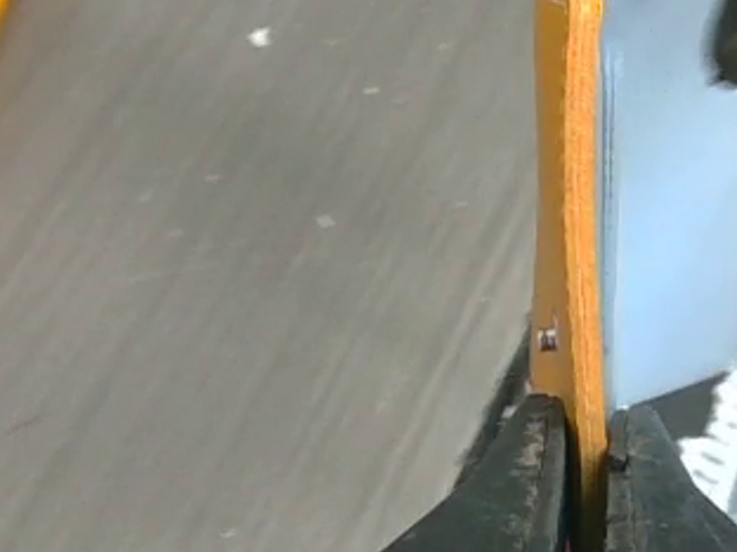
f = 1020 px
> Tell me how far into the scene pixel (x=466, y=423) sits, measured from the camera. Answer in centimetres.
51.1
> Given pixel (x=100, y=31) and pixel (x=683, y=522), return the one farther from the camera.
pixel (x=100, y=31)
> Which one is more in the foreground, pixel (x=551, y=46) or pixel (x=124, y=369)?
pixel (x=551, y=46)
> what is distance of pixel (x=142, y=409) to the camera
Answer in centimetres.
49.9
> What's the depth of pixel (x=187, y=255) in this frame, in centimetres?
52.3
